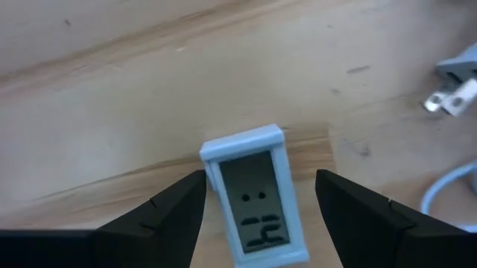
Would sliding the dark display located at (253, 197) a little rightward in the image bring it nearer to the plug located at (447, 88)? Answer in JSON. -> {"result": "yes"}
Is the gripper's horizontal pixel coordinate larger or smaller than the plug located at (447, 88)'s, when x is measured from the left edge of the camera image? Answer in JSON. -> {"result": "smaller"}
